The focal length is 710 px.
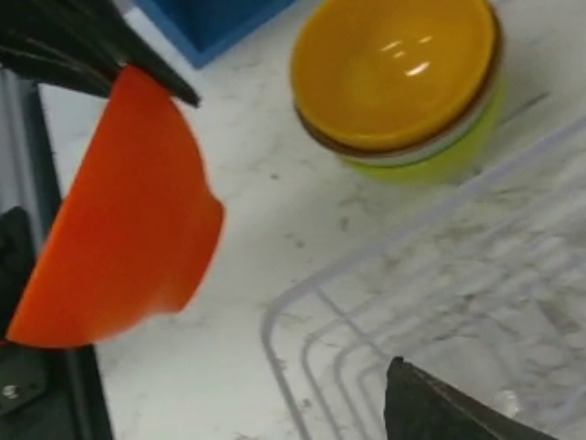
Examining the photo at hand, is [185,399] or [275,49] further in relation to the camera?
[275,49]

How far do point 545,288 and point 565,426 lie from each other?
3.04 inches

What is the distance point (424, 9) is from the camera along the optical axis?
0.433 metres

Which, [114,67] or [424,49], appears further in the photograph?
[424,49]

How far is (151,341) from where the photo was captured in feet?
1.698

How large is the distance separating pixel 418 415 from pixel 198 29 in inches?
21.62

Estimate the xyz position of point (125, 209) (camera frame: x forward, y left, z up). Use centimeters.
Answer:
(22.2, 5.3, 0.3)

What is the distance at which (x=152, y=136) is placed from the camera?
233 millimetres

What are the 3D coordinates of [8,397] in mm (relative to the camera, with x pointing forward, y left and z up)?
(537, 230, -143)

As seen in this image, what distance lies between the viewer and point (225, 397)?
1.544ft

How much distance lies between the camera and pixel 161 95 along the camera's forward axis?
250 millimetres

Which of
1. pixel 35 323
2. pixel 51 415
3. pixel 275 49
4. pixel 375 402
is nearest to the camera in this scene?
pixel 35 323

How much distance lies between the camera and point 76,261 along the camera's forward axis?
8.53 inches

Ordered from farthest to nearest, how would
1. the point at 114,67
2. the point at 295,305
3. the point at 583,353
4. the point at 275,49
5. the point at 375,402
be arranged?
the point at 275,49
the point at 295,305
the point at 375,402
the point at 583,353
the point at 114,67

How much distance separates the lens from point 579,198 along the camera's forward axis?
1.421ft

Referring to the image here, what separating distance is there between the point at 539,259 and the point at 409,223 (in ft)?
0.265

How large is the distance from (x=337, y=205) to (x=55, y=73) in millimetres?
260

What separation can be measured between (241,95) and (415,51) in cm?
18.6

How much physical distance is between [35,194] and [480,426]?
597 millimetres

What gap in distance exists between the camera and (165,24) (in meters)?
0.579

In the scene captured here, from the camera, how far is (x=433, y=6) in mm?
429

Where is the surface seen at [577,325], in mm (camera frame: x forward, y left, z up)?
(401, -152, -58)

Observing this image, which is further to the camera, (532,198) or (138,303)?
(532,198)
